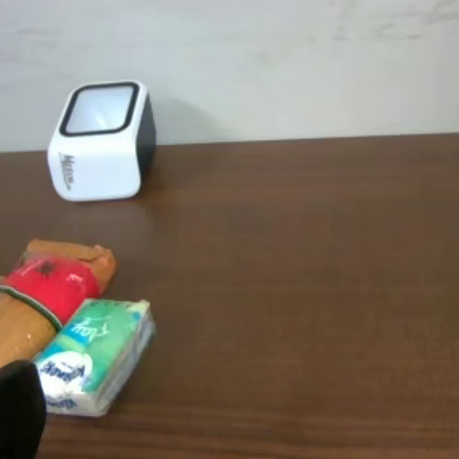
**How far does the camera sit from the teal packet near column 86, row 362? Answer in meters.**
0.299 m

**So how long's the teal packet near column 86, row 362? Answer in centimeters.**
7.6 cm

